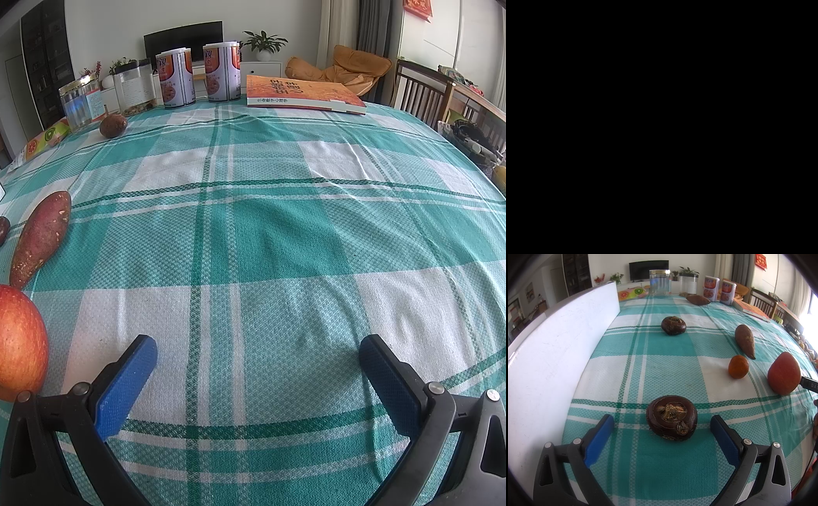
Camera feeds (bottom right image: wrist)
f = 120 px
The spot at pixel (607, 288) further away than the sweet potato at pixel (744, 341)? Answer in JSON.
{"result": true}
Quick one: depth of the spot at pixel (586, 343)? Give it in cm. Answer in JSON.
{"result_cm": 15.6}
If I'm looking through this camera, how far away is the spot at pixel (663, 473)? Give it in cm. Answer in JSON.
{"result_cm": 8.0}
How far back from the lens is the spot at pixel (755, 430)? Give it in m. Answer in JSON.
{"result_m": 0.095}
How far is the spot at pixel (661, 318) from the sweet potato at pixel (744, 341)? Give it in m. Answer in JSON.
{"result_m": 0.188}
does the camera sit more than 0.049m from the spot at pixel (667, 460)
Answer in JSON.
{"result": true}
